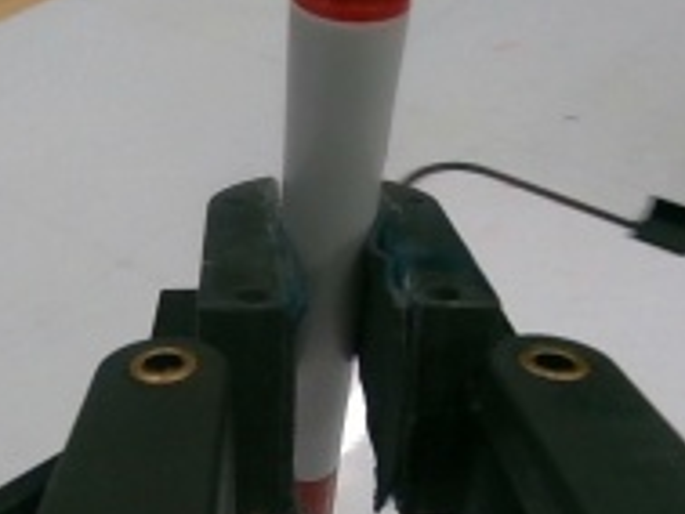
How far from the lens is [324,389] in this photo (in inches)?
4.40

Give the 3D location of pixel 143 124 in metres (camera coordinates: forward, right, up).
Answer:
(0.273, -0.070, 0.046)

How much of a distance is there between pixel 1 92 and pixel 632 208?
0.222 metres

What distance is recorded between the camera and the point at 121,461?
0.204 feet

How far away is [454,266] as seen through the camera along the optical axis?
93 mm

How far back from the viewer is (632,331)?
20.4cm

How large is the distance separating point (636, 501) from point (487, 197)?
186 millimetres

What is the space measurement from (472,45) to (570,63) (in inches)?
1.52

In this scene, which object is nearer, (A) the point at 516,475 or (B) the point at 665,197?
(A) the point at 516,475

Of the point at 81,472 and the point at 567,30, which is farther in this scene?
the point at 567,30

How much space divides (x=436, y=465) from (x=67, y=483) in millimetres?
44

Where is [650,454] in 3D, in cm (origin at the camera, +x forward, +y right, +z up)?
(6.7, 2.6, -1.7)

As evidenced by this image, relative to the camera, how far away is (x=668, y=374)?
0.635 ft

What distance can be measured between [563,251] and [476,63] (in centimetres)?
11.6

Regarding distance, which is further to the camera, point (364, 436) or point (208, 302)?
point (364, 436)

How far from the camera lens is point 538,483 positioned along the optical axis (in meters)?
0.068

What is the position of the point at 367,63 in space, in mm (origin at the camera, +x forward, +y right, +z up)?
(85, 2, 20)

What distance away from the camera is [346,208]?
0.096 meters

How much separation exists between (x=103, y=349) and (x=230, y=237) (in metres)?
0.109

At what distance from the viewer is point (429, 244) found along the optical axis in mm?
97

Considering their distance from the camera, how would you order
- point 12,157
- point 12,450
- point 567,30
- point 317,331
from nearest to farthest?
point 317,331
point 12,450
point 12,157
point 567,30

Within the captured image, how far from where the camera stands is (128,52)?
311mm

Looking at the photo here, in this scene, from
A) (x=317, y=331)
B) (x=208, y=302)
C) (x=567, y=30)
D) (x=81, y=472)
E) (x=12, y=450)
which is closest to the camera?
(x=81, y=472)
